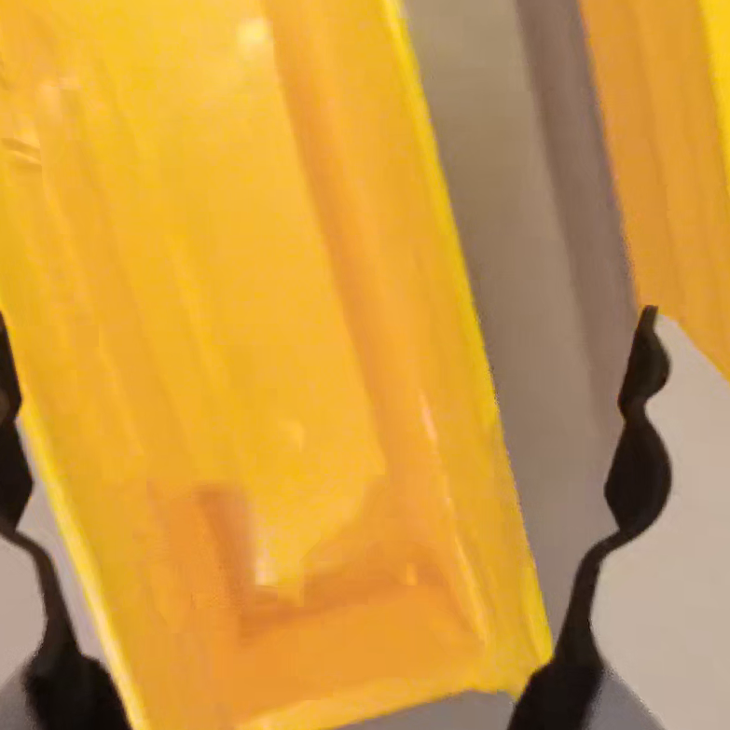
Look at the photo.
In this image, which is closer: point x=199, y=339 or point x=681, y=600? -> point x=681, y=600
What distance is point x=186, y=5 from the camera at? [metres] A rough figure will do. -> 0.26
Please report the distance between the lens and point x=101, y=678. [metres] A rough figure will do. -> 0.24
